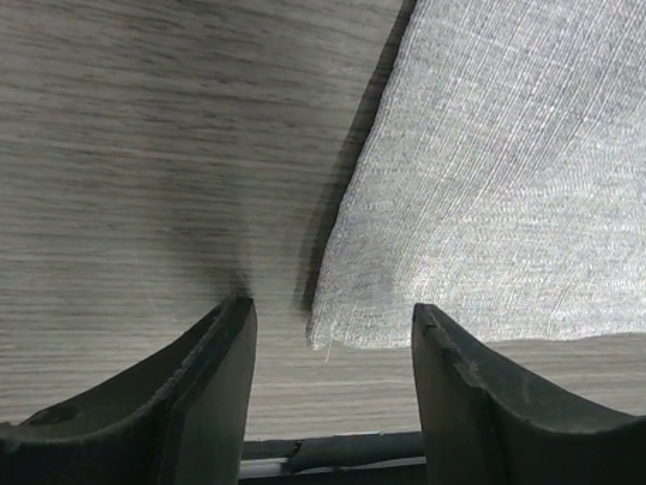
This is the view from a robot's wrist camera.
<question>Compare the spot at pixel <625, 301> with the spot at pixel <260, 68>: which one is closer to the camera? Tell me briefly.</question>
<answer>The spot at pixel <260, 68>, by the look of it.</answer>
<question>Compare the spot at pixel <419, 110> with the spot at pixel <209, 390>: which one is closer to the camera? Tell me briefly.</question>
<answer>The spot at pixel <209, 390>, by the look of it.</answer>
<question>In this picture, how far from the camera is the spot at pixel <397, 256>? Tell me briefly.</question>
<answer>The depth is 6.1in.</answer>
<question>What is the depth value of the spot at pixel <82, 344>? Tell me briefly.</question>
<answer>Roughly 5.8in from the viewpoint.</answer>
